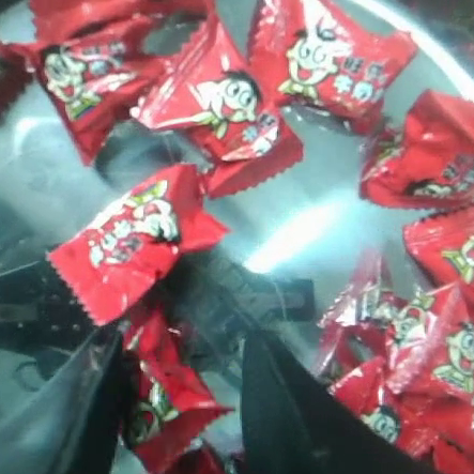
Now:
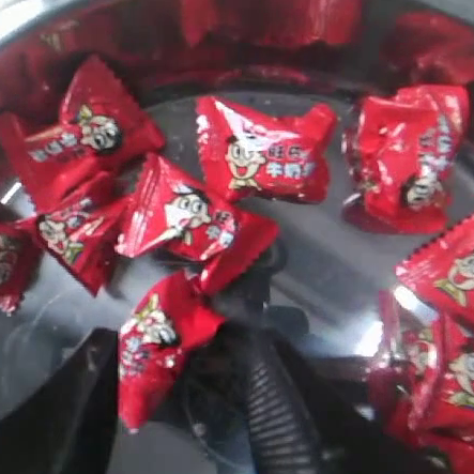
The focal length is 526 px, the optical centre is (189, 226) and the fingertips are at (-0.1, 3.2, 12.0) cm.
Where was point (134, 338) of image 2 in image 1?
[125, 223]
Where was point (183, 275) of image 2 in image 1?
[195, 169]
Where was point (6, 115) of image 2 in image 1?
out of view
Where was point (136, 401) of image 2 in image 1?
[109, 293]
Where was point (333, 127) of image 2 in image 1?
[410, 61]
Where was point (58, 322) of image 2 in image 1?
[23, 180]
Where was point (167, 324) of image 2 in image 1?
[171, 217]
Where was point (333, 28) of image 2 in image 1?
out of view
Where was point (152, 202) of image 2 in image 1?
[194, 74]
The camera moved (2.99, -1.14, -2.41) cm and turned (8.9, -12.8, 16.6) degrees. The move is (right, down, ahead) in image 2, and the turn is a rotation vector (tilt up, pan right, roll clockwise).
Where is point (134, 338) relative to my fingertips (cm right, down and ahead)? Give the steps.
In image 1: (125, 223)
Lens distortion: small
Without the rotation = (125, 223) rotated by (-8.9, 12.8, -16.6) degrees = (255, 306)
Shift in x = 255 - 134 = 121 px
Pixels from centre = 255 - 189 = 66 px
Depth = (focal length * move right - pixels from centre * move ahead) / shift = (526 * 2.99 - 66 * (-2.41)) / 121 = (1572.74 - (-159.06)) / 121 = 1731.8 / 121 = 14.3 cm
Right of the camera = (x - centre x) * depth / focal length = (134 - 189) * 14.3 / 526 = -1.5 cm
Down from the camera = (y - centre y) * depth / focal length = (338 - 226) * 14.3 / 526 = 3.0 cm
Offset = (right, down, depth) - fingertips = (-1.5, 3.0, 14.3) - (-0.1, 3.2, 12.0) = (-1.4, -0.2, 2.3) cm
Between the fingers? no
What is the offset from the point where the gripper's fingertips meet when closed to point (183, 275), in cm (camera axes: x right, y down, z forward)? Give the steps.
In image 1: (195, 169)
Lens distortion: small
Without the rotation = (195, 169) rotated by (-8.9, 12.8, -16.6) degrees = (308, 233)
Shift in x = 308 - 183 = 125 px
Pixels from centre = 308 - 189 = 119 px
Depth = (focal length * move right - pixels from centre * move ahead) / shift = (526 * 2.99 - 119 * (-2.41)) / 125 = (1572.74 - (-286.79)) / 125 = 1859.53 / 125 = 14.9 cm
Right of the camera = (x - centre x) * depth / focal length = (183 - 189) * 14.9 / 526 = -0.2 cm
Down from the camera = (y - centre y) * depth / focal length = (275 - 226) * 14.9 / 526 = 1.4 cm
Offset = (right, down, depth) - fingertips = (-0.2, 1.4, 14.9) - (-0.1, 3.2, 12.0) = (-0.1, -1.8, 2.9) cm
Between the fingers? no
